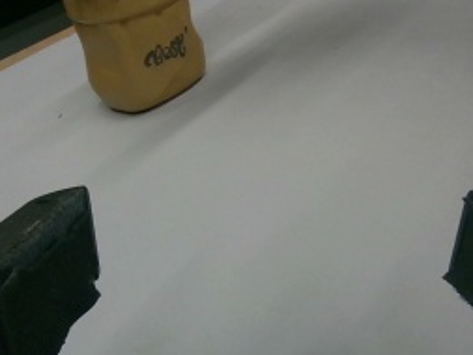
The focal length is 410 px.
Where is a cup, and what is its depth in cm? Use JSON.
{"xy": [133, 47], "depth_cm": 24.9}
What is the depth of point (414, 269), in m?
0.156
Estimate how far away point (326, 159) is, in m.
0.213
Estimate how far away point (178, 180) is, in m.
0.221
